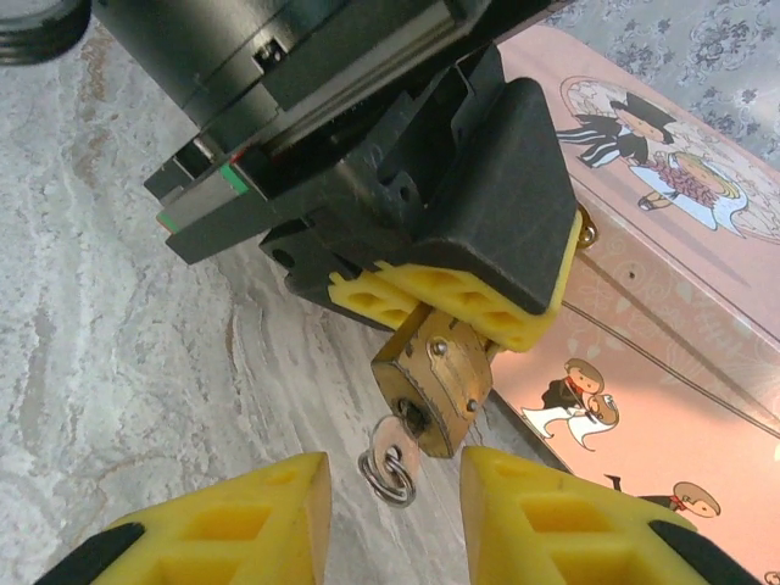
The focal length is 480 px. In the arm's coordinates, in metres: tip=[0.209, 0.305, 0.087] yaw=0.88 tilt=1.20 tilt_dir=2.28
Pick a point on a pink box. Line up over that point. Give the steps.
Pink box: pixel (667, 323)
Going straight down, the gripper lands at: (302, 554)
Offset right in the image ≈ 0.081 m
Offset up in the image ≈ 0.050 m
Image right, in the arm's axes = (cos(yaw), sin(yaw)) = (cos(0.88), sin(0.88)) = (0.637, 0.771)
Image up, in the arm's axes = (-sin(yaw), cos(yaw)) = (-0.771, 0.637)
Move = offset right × image right + offset up × image up = 0.081 × (0.637, 0.771) + 0.050 × (-0.771, 0.637) = (0.013, 0.094) m
Target = tip + move = (0.209, 0.305) + (0.013, 0.094) = (0.222, 0.399) m
Distance to move = √(0.013² + 0.094²) = 0.095 m
Lined up before the move (within 0.02 m)? 0.095 ≥ 0.02, so no
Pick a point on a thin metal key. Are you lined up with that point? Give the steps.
Thin metal key: pixel (388, 463)
Going straight down, the gripper lands at: (302, 554)
Offset right in the image ≈ 0.004 m
Offset up in the image ≈ 0.007 m
Image right, in the arm's axes = (cos(yaw), sin(yaw)) = (cos(0.88), sin(0.88)) = (0.637, 0.771)
Image up, in the arm's axes = (-sin(yaw), cos(yaw)) = (-0.771, 0.637)
Move = offset right × image right + offset up × image up = 0.004 × (0.637, 0.771) + 0.007 × (-0.771, 0.637) = (-0.003, 0.008) m
Target = tip + move = (0.209, 0.305) + (-0.003, 0.008) = (0.206, 0.313) m
Distance to move = √((-0.003)² + 0.008²) = 0.009 m
Lined up (within 0.02 m)? 0.009 < 0.02, so yes
